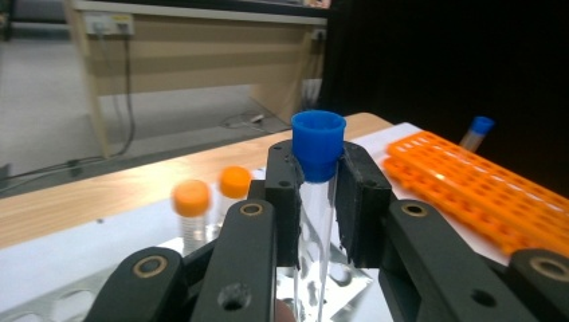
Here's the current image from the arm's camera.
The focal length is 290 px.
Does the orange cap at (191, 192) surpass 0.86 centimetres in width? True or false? True
